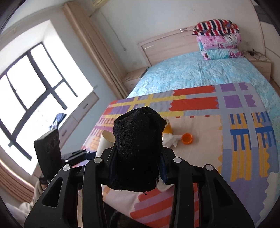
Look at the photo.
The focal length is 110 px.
The z-distance from the camera to the spot at (166, 40) is 1457 mm.
The black sock @ (137, 149) lies at roughly 82 mm from the camera.
Taking depth into account, the black sock @ (137, 149) and the spot at (57, 161) are 213 mm apart.
